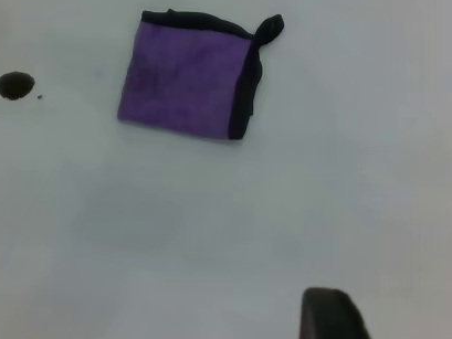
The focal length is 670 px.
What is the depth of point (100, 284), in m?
0.496
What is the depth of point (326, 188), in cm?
53.0
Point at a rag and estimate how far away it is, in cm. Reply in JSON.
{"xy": [187, 80], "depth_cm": 58.2}
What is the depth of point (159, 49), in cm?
60.1
